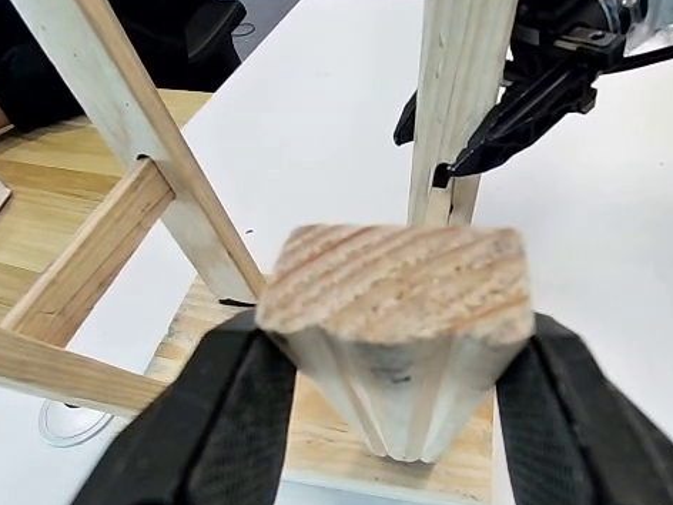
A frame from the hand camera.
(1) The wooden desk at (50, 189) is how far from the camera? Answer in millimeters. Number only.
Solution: 461
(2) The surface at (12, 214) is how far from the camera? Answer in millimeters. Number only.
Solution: 446
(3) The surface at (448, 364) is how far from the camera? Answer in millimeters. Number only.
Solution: 75
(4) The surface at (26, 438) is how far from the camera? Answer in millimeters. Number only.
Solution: 290
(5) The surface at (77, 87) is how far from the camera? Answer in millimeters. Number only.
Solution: 181
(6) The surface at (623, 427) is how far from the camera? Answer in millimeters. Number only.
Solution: 55
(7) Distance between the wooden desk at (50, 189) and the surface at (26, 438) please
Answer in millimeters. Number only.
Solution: 261
